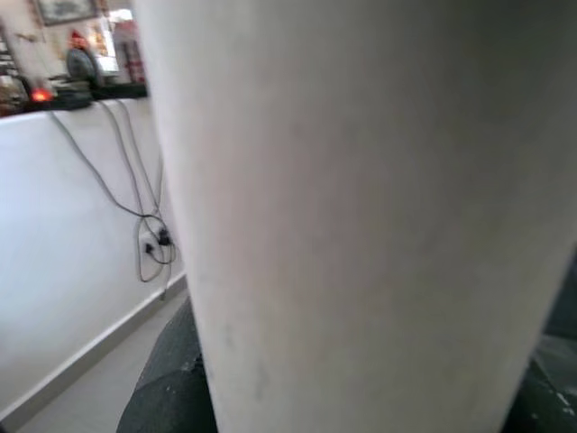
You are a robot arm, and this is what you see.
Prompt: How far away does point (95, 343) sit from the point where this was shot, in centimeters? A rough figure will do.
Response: 116 centimeters

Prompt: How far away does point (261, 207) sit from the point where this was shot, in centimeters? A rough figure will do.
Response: 5 centimeters

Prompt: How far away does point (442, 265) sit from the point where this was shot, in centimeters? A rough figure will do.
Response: 5 centimeters

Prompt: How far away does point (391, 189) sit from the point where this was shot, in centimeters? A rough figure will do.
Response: 5 centimeters

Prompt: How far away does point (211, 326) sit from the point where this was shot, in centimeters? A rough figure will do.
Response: 6 centimeters

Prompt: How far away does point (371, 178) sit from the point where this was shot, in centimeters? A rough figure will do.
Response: 5 centimeters

